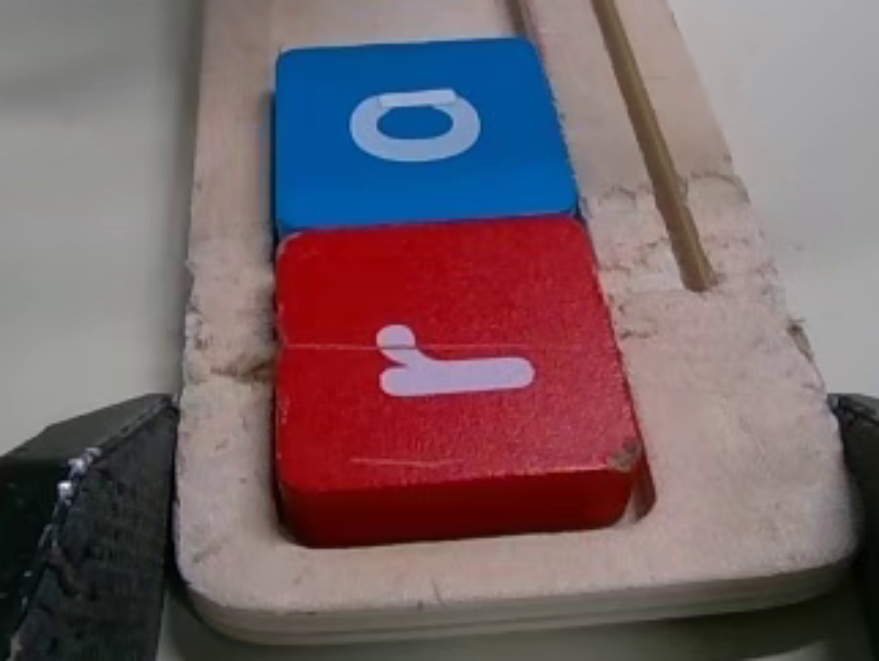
Question: Which side of the photo, top or bottom, should a crop start from so that the red block @ (451,402) disappears before the blue tile @ (440,129)?
a. top
b. bottom
Answer: b.

Question: If the gripper ignored the item closer to the image's top edge, which of the red block @ (451,402) or the blue tile @ (440,129) would it pick?
a. the blue tile
b. the red block
Answer: b.

